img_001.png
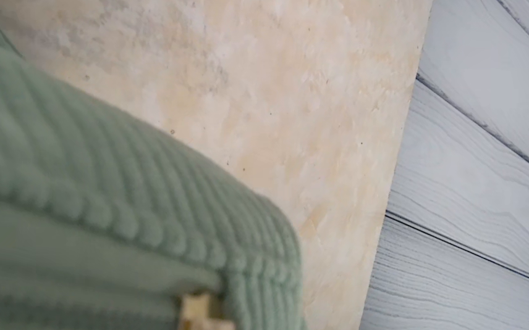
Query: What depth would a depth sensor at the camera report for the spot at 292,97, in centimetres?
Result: ~35.6 cm
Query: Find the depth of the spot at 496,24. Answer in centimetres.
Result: ~63.0 cm
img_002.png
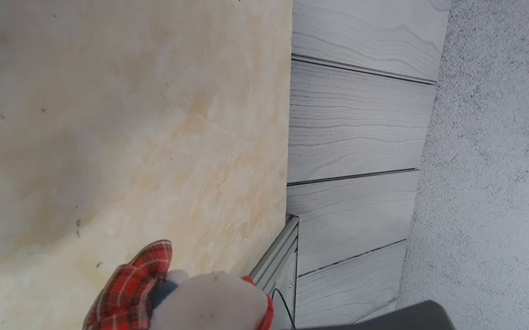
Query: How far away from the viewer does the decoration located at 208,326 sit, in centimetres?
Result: ~12.1 cm
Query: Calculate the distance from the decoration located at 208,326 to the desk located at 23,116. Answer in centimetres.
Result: ~13.6 cm
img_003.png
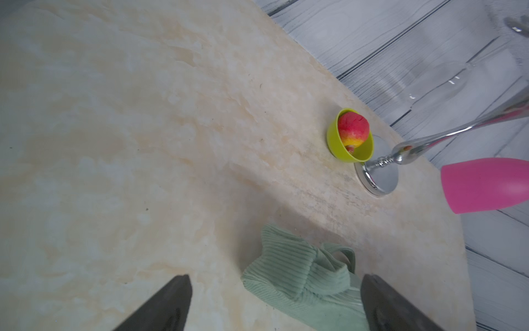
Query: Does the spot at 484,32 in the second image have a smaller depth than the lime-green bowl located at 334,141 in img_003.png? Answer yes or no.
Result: no
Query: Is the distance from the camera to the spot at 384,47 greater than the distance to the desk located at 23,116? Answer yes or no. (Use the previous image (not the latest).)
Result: yes
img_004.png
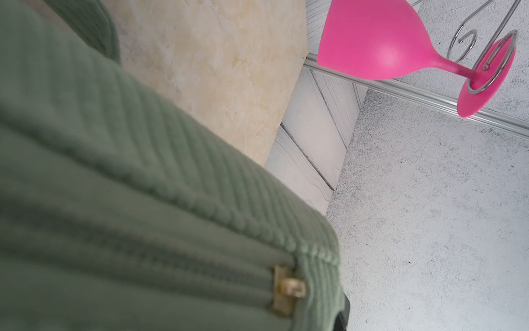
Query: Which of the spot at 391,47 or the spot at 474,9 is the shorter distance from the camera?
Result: the spot at 391,47
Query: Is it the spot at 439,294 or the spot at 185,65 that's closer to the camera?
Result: the spot at 185,65
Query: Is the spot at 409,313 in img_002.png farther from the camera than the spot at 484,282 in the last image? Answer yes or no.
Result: no
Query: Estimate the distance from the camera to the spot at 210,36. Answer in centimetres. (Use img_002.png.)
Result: ~29.3 cm
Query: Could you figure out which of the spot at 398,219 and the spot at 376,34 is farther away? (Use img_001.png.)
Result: the spot at 398,219
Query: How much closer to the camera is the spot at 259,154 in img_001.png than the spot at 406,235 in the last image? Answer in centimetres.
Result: 34.9 cm
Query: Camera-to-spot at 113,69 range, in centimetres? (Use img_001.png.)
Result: ~19.5 cm
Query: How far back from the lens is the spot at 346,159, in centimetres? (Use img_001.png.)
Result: ~48.9 cm
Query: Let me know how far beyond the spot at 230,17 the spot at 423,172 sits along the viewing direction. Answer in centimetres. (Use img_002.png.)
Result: ~23.7 cm
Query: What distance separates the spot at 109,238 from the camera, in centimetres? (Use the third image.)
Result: ~19.8 cm
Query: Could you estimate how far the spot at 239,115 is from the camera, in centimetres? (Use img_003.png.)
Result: ~31.9 cm
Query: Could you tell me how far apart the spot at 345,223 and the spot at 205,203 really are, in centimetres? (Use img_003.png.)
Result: ~27.7 cm
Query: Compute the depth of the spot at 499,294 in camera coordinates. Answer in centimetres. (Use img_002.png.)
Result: ~56.5 cm
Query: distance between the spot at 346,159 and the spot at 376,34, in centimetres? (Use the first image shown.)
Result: ~14.3 cm
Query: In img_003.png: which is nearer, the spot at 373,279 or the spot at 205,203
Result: the spot at 373,279
